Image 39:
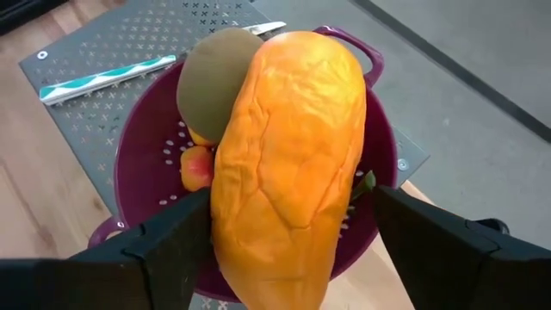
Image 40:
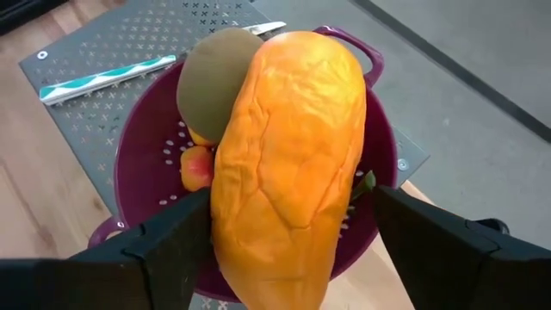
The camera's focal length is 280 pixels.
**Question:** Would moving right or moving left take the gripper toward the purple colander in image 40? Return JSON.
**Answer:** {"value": "left"}

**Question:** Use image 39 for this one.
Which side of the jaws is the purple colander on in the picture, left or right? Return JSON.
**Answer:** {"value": "left"}

